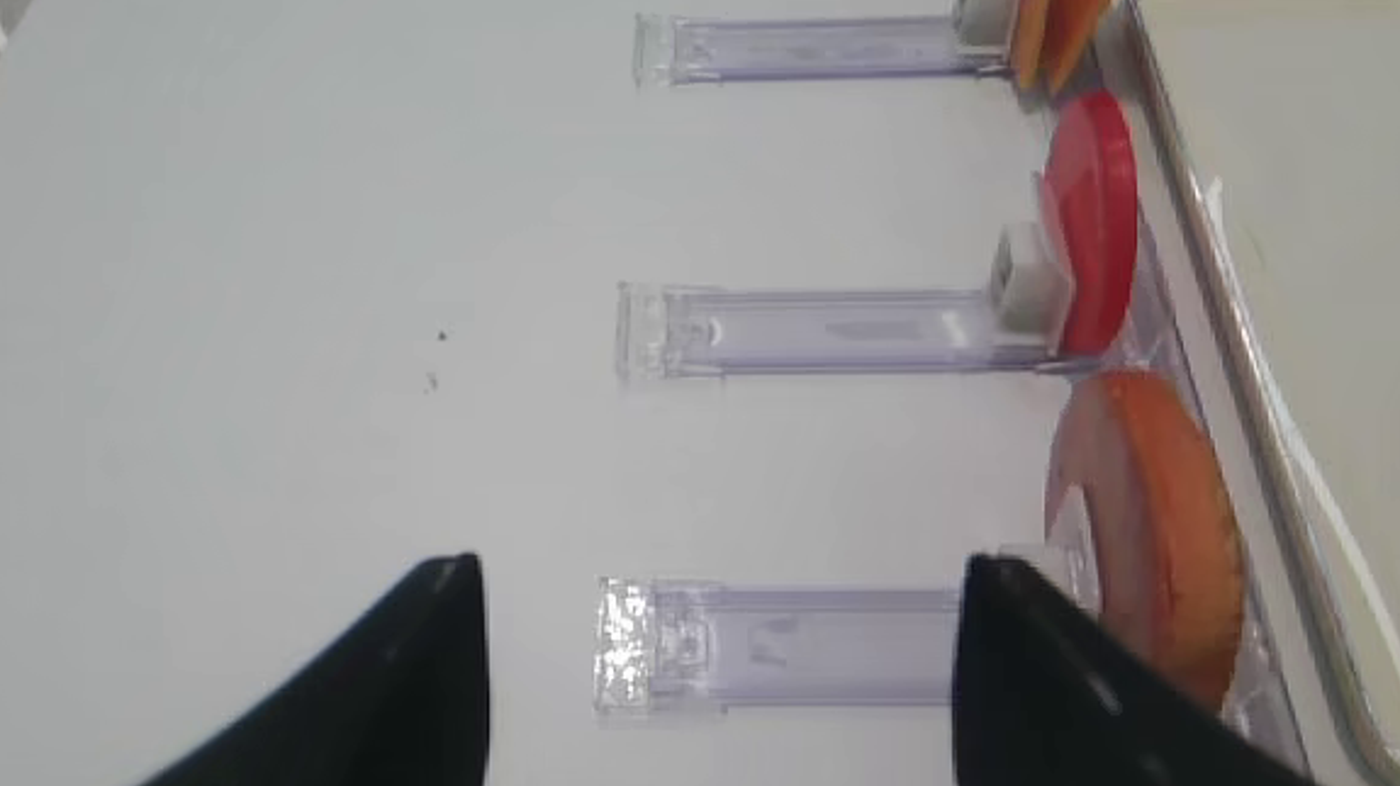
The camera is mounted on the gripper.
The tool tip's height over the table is 0.212 meters.
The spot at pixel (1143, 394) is 0.090 meters above the table.
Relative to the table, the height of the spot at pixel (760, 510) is 0.000 meters.
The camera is 0.325 meters above the table.
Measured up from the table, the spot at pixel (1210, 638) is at 0.084 meters.
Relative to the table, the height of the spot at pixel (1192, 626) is 0.086 meters.
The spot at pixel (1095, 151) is 0.076 meters above the table.
